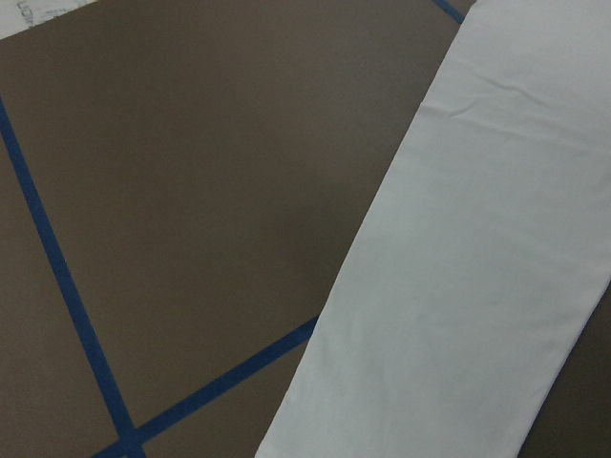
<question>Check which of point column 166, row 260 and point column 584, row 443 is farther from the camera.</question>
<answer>point column 166, row 260</answer>
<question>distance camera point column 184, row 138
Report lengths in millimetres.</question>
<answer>361</answer>
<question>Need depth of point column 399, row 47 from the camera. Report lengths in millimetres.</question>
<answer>398</answer>
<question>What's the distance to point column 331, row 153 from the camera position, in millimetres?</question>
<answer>350</answer>
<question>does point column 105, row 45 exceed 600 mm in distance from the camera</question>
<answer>no</answer>
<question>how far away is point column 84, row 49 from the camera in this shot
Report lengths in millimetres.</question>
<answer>412</answer>
